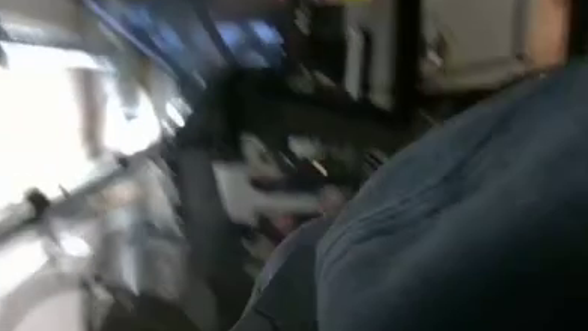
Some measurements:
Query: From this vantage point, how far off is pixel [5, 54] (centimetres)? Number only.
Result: 271
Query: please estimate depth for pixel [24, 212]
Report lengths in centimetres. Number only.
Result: 211
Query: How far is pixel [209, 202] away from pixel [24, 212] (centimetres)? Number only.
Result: 203
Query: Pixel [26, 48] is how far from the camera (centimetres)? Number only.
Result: 318
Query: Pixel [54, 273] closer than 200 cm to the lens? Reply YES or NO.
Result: NO.
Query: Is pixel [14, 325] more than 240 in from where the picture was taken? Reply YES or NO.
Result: NO.
